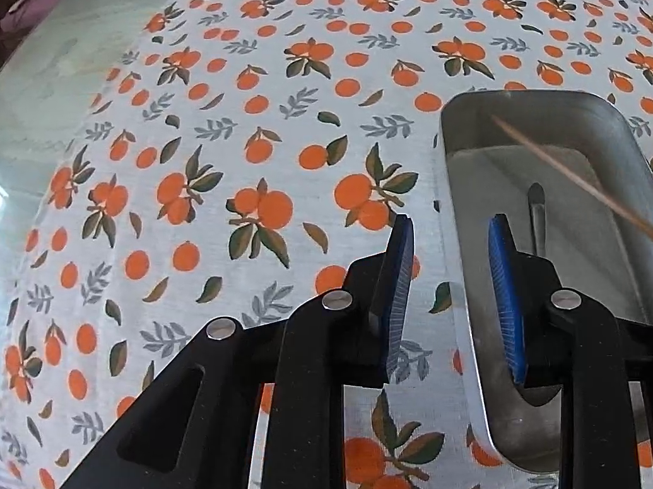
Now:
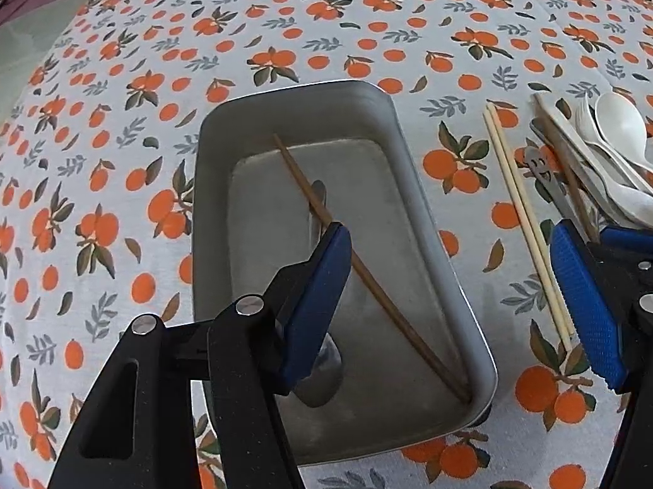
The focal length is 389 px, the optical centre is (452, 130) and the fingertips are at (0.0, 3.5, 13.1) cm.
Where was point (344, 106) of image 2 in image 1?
[563, 115]
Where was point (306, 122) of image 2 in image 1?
[527, 125]
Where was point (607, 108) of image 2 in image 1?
out of view
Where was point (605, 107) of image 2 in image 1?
out of view
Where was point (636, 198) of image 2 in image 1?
out of view
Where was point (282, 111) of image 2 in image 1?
[504, 111]
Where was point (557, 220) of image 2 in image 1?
out of view
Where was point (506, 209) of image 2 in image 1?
out of view
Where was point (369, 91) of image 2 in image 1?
[597, 105]
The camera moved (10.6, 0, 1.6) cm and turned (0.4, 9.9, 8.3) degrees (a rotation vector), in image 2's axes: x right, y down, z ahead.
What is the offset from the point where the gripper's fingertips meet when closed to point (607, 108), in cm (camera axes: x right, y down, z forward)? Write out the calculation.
Same point in image 1: out of view, so can't triangulate
Depth by eye ≈ 31.0 cm
Right of the camera ≈ 13.1 cm
Down from the camera ≈ -1.8 cm
Offset = (right, down, depth) - fingertips = (13.1, -1.8, 31.0) - (0.0, 3.5, 13.1) = (13.1, -5.3, 17.9) cm
Would closing now pinch that exact spot? no
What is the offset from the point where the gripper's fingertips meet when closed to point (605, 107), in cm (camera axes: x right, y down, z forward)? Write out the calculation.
Same point in image 1: out of view, so can't triangulate
Depth by eye ≈ 31.0 cm
Right of the camera ≈ 13.0 cm
Down from the camera ≈ -1.9 cm
Offset = (right, down, depth) - fingertips = (13.0, -1.9, 31.0) - (0.0, 3.5, 13.1) = (13.0, -5.4, 17.9) cm
Would closing now pinch that exact spot? no
